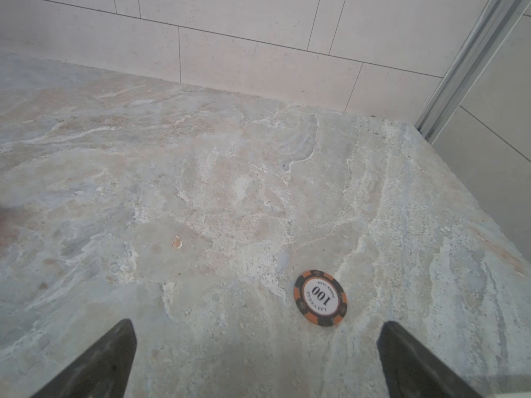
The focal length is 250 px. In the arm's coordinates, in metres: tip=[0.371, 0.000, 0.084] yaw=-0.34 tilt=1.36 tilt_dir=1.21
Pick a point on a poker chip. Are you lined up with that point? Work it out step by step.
Poker chip: at (320, 297)
Going straight down, the gripper lands at: (242, 390)
Offset right in the image: about 0.055 m
Offset up in the image: about 0.054 m
Image right, in the arm's axes = (cos(yaw), sin(yaw)) = (cos(-0.34), sin(-0.34)) = (0.943, -0.333)
Image up, in the arm's axes = (-sin(yaw), cos(yaw)) = (0.333, 0.943)
Move = offset right * image right + offset up * image up = 0.055 * (0.943, -0.333) + 0.054 * (0.333, 0.943) = (0.070, 0.033) m
Target = tip + move = (0.371, 0.000) + (0.070, 0.033) = (0.441, 0.033) m
Distance to move = sqrt(0.070^2 + 0.033^2) = 0.077 m
Lined up (within 0.02 m)? 0.077 >= 0.02, so no
